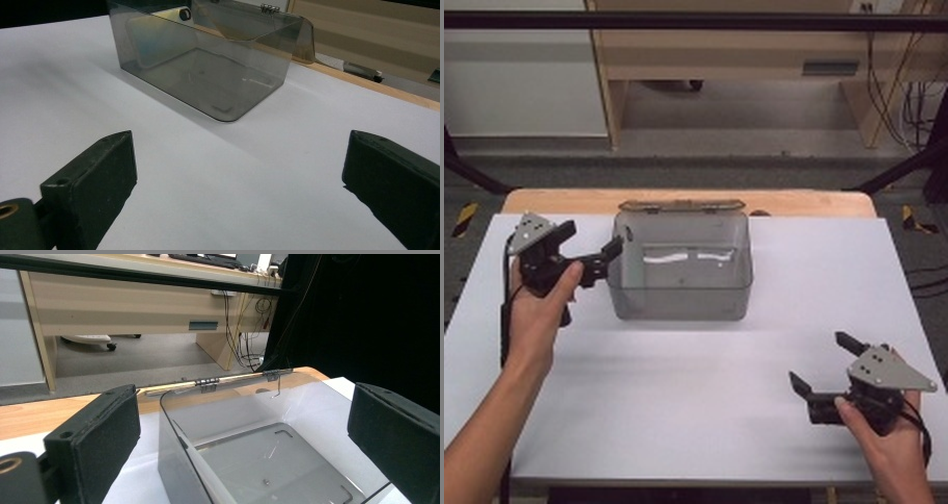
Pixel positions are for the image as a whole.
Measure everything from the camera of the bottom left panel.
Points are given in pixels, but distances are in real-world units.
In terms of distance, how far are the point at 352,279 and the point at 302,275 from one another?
0.285m

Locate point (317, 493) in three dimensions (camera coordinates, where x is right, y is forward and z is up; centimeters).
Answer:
(11.9, 27.3, -14.0)

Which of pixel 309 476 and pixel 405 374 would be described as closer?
pixel 309 476

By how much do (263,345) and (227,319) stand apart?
440 millimetres

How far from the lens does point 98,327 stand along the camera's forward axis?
3.957 feet

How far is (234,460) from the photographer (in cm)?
29.3

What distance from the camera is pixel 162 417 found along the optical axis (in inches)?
8.33

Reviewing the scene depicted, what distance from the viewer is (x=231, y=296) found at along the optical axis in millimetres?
1465

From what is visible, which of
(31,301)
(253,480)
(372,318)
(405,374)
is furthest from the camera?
(372,318)

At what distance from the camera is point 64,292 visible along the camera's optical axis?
1043mm

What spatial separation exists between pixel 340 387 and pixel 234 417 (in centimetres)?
34.9

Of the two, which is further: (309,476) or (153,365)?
(153,365)

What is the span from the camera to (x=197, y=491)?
158 mm

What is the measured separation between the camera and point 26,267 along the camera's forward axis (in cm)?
70.7

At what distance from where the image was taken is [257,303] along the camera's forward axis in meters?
1.600

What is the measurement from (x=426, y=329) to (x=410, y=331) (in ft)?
0.190

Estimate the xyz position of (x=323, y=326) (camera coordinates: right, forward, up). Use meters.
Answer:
(0.685, 1.478, 0.343)
